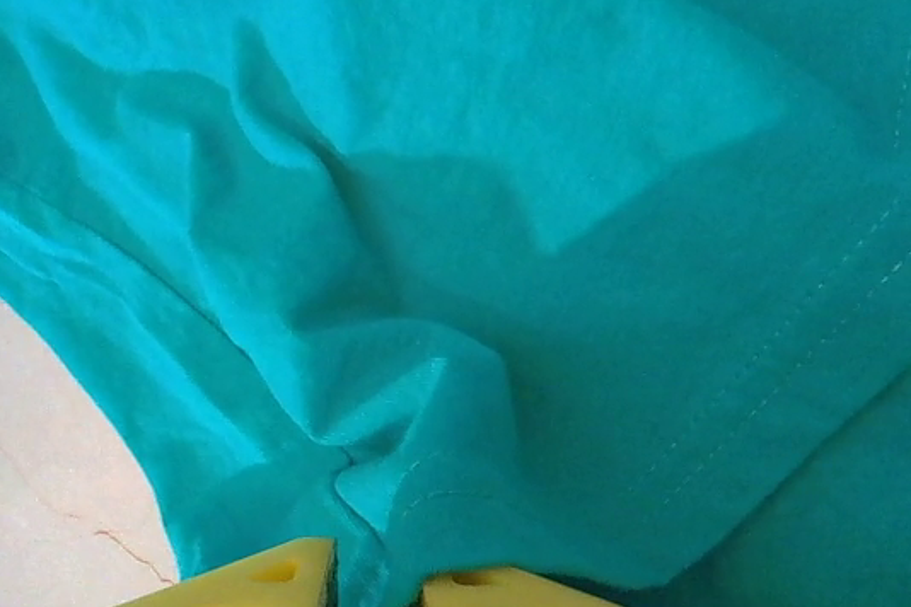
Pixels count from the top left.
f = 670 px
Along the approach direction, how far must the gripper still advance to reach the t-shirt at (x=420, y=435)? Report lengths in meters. 0.032 meters more.
